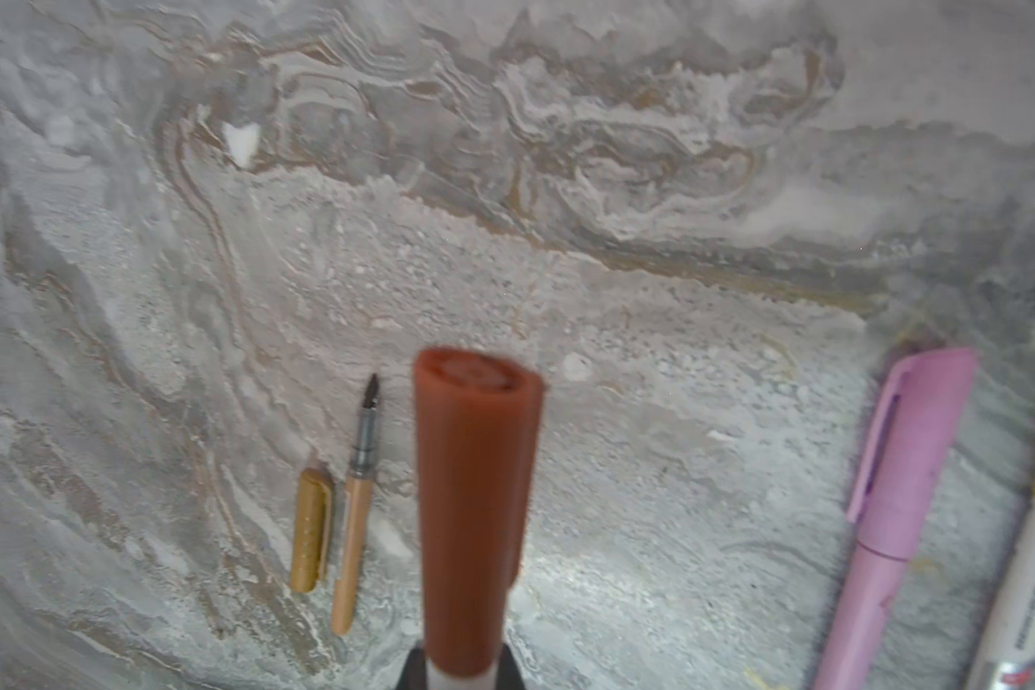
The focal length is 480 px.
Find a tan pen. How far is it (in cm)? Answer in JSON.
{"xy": [363, 451], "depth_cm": 20.8}
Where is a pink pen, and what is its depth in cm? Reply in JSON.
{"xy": [927, 386], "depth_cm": 13.3}
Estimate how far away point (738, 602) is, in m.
0.169
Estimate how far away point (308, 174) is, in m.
0.206
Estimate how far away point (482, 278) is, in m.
0.184
